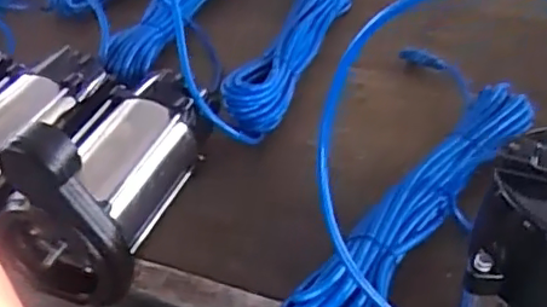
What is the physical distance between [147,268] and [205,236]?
6.4 cm

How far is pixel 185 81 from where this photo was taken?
0.679 m

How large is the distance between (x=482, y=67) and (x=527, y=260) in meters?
0.575

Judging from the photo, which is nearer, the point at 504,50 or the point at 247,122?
the point at 247,122

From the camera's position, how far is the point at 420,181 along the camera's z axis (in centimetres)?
62.3

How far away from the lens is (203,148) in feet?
2.266

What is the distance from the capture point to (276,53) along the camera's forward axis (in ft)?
2.443

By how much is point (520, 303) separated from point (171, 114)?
373 mm

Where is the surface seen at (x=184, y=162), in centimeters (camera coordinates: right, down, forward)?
(-8.7, 0.9, 67.8)

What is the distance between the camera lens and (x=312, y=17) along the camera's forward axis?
0.847 meters

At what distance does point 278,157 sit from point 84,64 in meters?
0.217

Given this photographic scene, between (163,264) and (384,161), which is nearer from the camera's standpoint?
(163,264)

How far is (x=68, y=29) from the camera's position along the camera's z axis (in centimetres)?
95.5

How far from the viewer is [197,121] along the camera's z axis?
0.678 meters

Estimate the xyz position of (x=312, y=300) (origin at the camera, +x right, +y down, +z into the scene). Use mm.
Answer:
(29, 108, 518)

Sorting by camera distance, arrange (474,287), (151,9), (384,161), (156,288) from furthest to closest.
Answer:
(151,9) > (384,161) > (156,288) > (474,287)

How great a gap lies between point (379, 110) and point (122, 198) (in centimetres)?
33.2

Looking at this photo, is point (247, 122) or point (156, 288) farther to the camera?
point (247, 122)

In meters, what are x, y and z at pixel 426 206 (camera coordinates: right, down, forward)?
(0.135, 0.047, 0.625)

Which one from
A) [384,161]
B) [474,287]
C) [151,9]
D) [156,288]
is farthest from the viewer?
[151,9]

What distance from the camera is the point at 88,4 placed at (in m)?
0.842

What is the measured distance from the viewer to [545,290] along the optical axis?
0.352 meters

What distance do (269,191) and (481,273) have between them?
0.354 meters
